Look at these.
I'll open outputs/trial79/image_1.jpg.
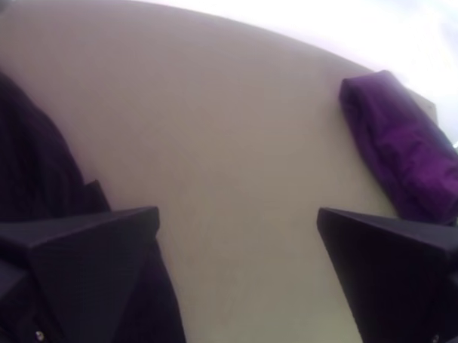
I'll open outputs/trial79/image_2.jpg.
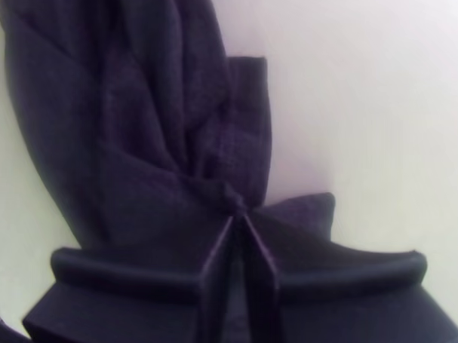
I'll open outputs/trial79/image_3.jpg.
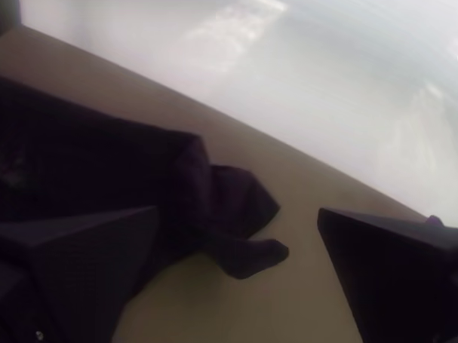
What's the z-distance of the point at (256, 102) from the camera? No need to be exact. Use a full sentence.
The point at (256, 102) appears at a camera distance of 486 millimeters.
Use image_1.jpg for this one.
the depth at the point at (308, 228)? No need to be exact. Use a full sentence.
The point at (308, 228) has a depth from the camera of 306 millimeters.
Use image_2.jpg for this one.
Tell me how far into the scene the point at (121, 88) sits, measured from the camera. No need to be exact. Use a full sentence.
Looking through the camera, the point at (121, 88) is about 144 millimeters away.
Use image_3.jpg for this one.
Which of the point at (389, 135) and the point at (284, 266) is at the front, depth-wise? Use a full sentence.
Of the point at (389, 135) and the point at (284, 266), the lower depth value goes to the point at (284, 266).
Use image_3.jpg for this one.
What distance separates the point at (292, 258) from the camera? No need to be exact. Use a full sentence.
The depth at the point at (292, 258) is 279 millimeters.
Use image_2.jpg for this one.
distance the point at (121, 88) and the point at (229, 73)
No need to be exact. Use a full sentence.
The actual distance between the point at (121, 88) and the point at (229, 73) is close to 67 millimeters.
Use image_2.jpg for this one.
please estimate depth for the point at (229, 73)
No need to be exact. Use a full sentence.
The camera sees the point at (229, 73) at a depth of 146 millimeters.
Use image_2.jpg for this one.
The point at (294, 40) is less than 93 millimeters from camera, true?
no
